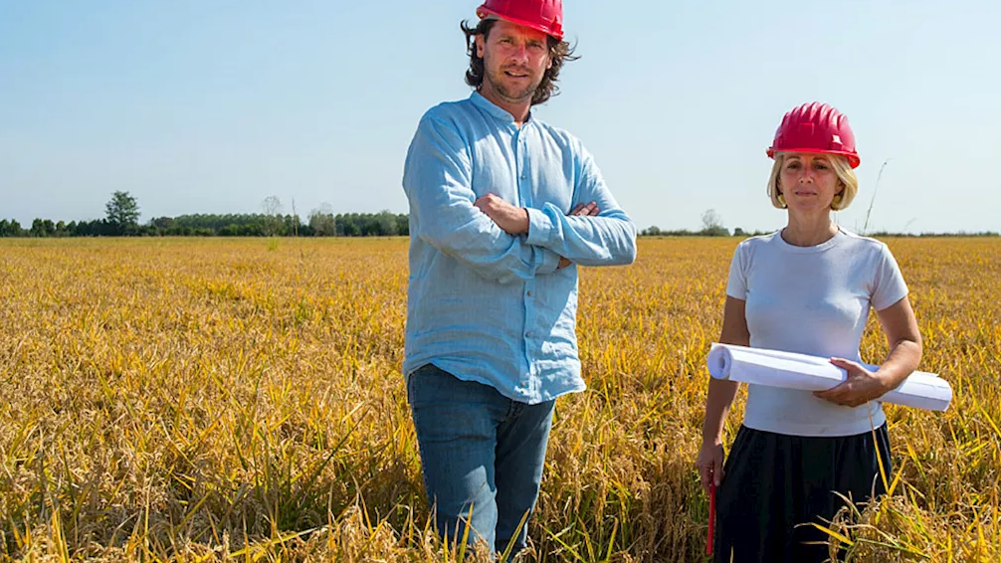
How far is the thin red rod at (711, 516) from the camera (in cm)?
239.7
